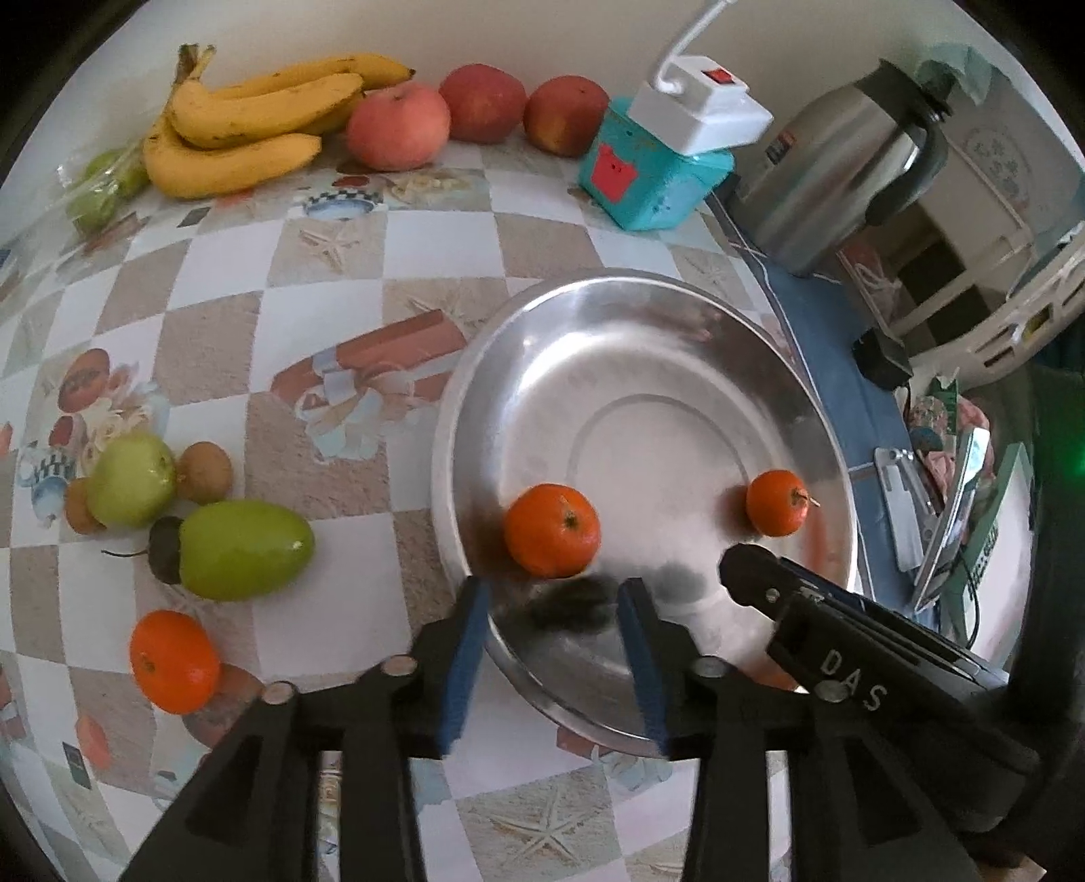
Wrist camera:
### I'd like to know the width of the orange near column 551, row 528. Answer in a sentence.
It measures about 3.6 cm.

### what depth is the small brown fruit near column 205, row 473 at
Answer in a sentence.
That's 11.9 cm.

